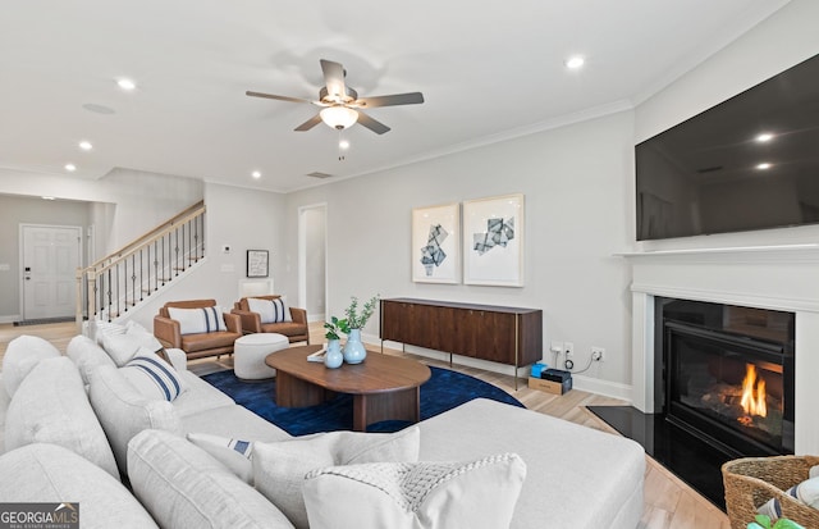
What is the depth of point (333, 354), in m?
3.232
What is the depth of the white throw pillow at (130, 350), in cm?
252.7
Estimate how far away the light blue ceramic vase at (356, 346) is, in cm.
335.4
